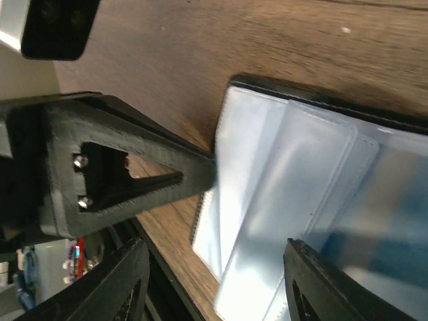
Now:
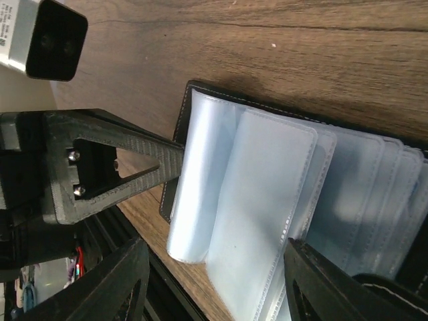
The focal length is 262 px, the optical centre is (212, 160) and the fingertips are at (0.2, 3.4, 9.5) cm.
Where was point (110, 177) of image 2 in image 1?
[119, 178]
